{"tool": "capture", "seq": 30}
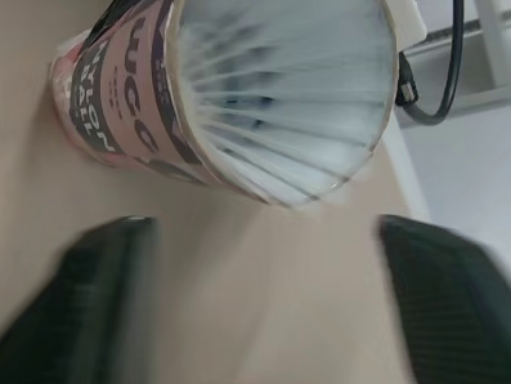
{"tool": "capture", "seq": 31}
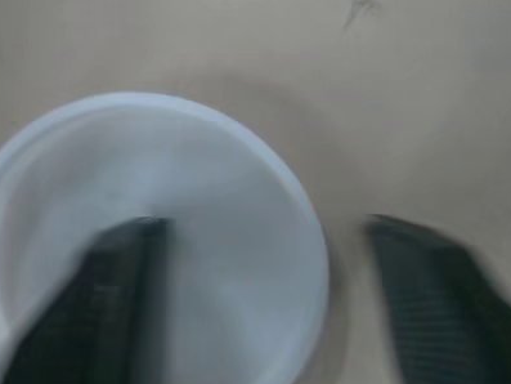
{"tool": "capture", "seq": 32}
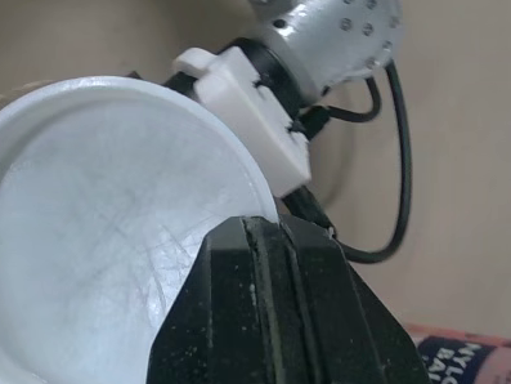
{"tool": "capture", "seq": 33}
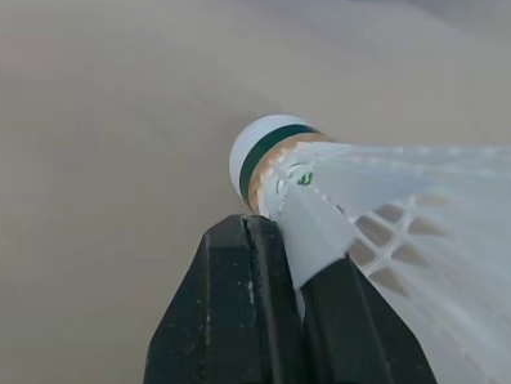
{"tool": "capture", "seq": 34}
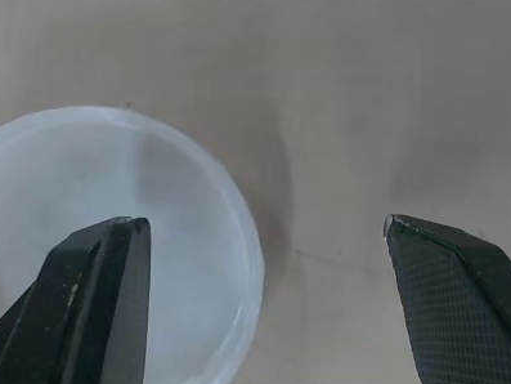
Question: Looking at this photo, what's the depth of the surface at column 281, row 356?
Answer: 4.3 in.

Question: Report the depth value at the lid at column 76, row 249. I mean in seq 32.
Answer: 4.1 in.

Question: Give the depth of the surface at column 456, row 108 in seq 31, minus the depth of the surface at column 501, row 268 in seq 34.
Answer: 0.9 in.

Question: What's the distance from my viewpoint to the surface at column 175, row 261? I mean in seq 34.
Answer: 4.2 in.

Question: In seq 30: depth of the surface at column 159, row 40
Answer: 5.1 in.

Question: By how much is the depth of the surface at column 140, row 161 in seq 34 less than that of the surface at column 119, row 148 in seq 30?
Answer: 3.0 in.

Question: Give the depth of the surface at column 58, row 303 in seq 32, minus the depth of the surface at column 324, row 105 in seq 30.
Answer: -2.4 in.

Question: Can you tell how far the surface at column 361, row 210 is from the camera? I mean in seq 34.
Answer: 4.3 in.

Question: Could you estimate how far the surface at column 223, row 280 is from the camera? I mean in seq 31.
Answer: 3.9 in.

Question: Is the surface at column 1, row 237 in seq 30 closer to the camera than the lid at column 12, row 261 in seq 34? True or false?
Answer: False.

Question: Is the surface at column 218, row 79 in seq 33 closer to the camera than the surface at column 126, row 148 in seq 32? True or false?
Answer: False.

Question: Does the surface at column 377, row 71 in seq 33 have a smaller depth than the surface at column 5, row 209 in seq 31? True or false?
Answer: False.

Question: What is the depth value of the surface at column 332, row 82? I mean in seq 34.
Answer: 4.2 in.

